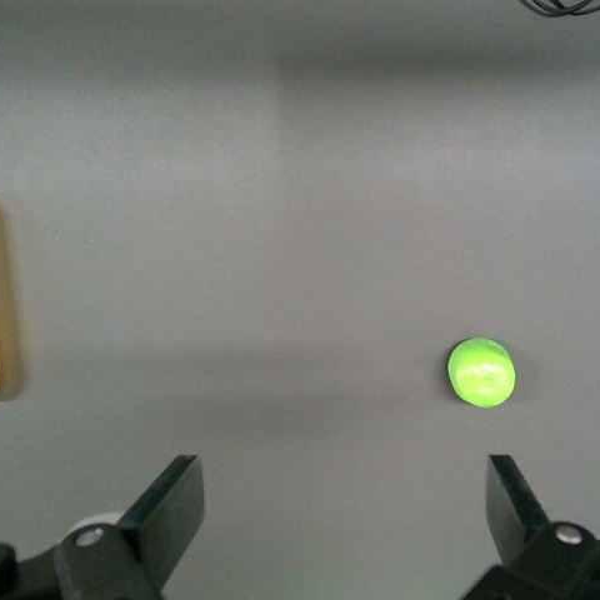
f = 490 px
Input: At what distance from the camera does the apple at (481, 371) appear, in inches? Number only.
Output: 20.9
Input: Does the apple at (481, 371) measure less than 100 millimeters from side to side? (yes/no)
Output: yes
